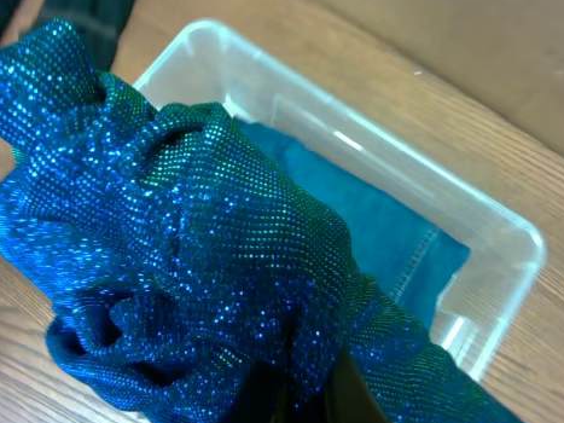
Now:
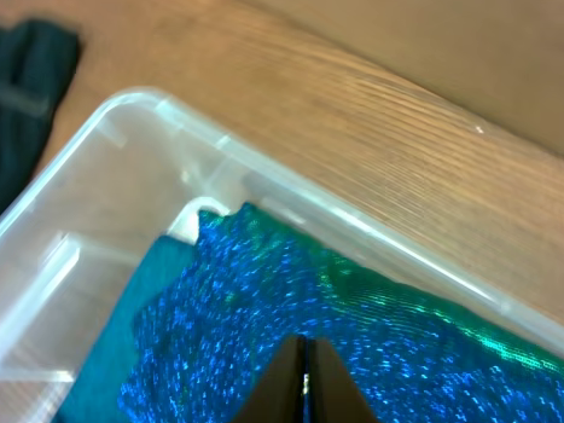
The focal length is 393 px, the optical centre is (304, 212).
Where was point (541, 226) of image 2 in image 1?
[449, 138]
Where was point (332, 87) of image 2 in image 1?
[320, 36]
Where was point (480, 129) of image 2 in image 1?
[418, 74]
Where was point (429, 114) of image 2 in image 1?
[385, 60]
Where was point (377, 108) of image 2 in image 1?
[350, 53]
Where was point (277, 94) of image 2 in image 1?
[281, 38]
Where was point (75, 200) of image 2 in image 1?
[165, 85]
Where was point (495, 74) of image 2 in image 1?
[428, 34]
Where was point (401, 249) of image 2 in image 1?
[352, 119]
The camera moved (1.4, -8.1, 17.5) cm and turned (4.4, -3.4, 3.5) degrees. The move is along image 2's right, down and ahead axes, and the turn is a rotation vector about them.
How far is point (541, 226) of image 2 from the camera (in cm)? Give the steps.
In image 1: (449, 138)
Lens distortion: small
With the camera's turn undone = (449, 138) rotated by (-4.4, 3.4, -3.5) degrees = (470, 158)
Shift in x = 470 − 541 = -71 px
Pixels from centre = 470 − 304 = 166 px
Depth = (focal length × move right − pixels from centre × move ahead) ÷ shift = (393 × 1.4 − 166 × 17.5) ÷ (-71) = (550.2 − 2905) ÷ (-71) = -2354.8 ÷ (-71) = 33.2 cm
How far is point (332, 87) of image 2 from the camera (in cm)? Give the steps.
In image 1: (320, 36)
Lens distortion: small
With the camera's turn undone = (320, 36) rotated by (-4.4, 3.4, -3.5) degrees = (333, 69)
Shift in y = 69 − 87 = -18 px
Pixels from centre = 69 − 212 = -143 px
Depth = (focal length × move down − pixels from centre × move ahead) ÷ shift = (393 × (-8.1) − (-143) × 17.5) ÷ (-18) = (-3183.3 − (-2502.5)) ÷ (-18) = -680.8 ÷ (-18) = 37.8 cm
